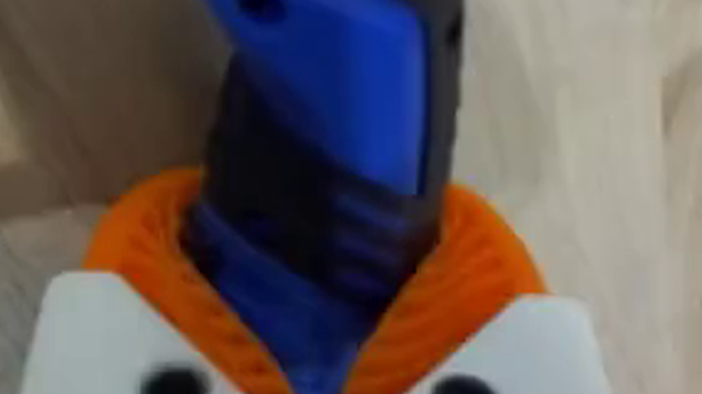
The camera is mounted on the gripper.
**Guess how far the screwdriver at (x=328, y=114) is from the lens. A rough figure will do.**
16 cm

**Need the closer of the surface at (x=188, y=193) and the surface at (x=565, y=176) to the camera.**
The surface at (x=188, y=193)

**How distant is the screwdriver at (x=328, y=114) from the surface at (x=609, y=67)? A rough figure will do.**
10 cm

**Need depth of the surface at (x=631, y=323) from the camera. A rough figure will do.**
30 cm

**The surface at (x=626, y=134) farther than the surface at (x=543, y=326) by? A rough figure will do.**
10 cm

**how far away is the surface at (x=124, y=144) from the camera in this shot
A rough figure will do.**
19 cm

